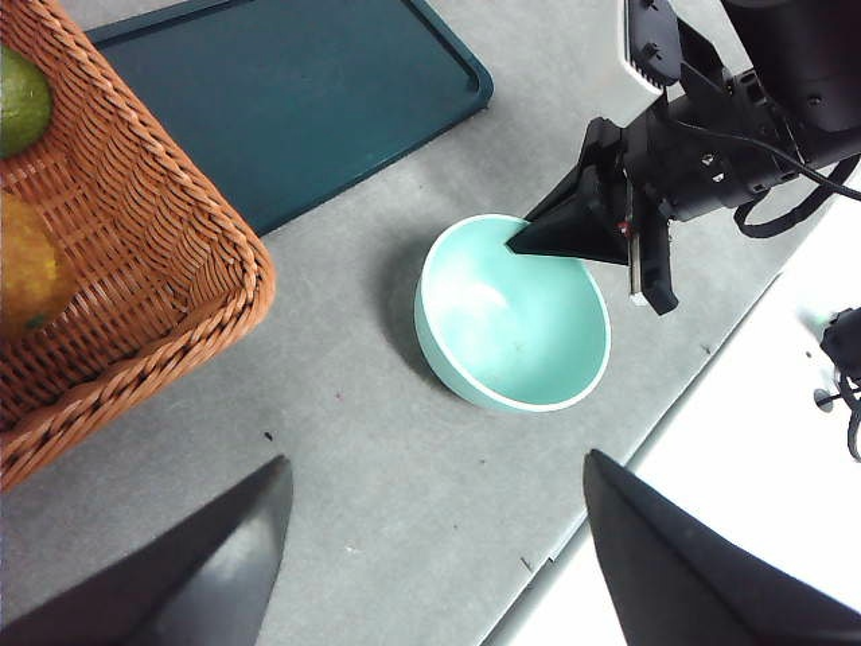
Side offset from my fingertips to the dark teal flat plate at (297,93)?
3.8 inches left
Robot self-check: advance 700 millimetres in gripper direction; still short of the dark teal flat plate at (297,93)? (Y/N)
N
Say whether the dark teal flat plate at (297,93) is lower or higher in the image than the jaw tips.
higher
